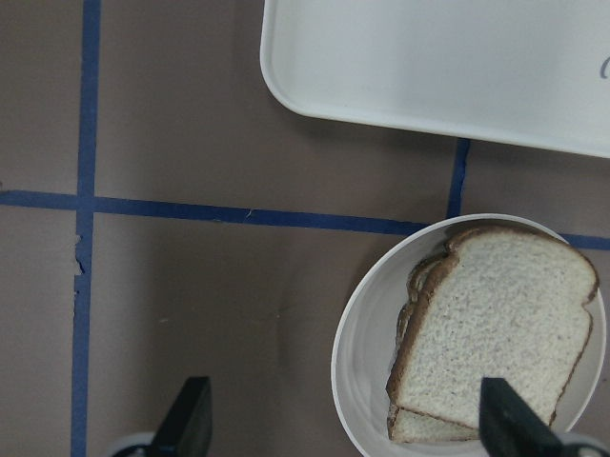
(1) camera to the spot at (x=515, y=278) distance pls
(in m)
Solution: About 0.279 m.
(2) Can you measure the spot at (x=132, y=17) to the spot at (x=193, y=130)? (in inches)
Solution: About 2.8 in, straight-line.
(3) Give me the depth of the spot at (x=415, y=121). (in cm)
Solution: About 28.8 cm from the camera.
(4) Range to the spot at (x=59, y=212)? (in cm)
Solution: Roughly 27.0 cm from the viewpoint.
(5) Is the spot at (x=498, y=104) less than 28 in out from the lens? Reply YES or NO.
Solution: YES
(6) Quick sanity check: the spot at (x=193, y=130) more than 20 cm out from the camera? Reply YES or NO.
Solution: YES
